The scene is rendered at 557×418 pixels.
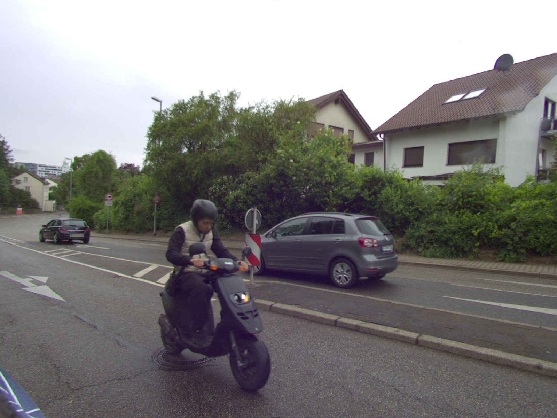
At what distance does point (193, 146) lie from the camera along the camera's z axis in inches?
935

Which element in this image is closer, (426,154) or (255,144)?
(255,144)

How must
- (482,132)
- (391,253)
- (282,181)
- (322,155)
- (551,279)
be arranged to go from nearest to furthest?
(391,253)
(551,279)
(322,155)
(282,181)
(482,132)

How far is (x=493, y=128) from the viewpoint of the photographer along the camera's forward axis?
775 inches

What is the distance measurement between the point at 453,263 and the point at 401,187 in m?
4.96

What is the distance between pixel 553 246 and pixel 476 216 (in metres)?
2.46

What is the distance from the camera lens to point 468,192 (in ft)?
42.0

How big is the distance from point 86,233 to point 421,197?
17.0 meters

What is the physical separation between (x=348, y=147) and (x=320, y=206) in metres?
3.75

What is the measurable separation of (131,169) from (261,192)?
152ft

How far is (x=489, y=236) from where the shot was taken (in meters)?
11.9

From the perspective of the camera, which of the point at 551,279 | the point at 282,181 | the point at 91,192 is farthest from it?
the point at 91,192

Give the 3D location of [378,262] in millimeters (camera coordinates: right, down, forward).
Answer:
(1966, 1023, 6812)

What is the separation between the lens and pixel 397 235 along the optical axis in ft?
22.2

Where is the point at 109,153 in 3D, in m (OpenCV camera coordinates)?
(-24.47, -7.81, 50.36)

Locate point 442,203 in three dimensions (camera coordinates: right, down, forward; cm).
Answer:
(678, -22, 1428)

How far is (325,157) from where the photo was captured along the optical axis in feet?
56.8

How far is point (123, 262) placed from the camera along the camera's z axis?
448 inches

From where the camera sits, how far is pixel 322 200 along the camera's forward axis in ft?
53.9

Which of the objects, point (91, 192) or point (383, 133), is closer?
point (383, 133)

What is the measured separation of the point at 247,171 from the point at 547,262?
14.5 metres

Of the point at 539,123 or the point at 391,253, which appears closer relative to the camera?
the point at 391,253

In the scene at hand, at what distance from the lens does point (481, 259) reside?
12066 millimetres
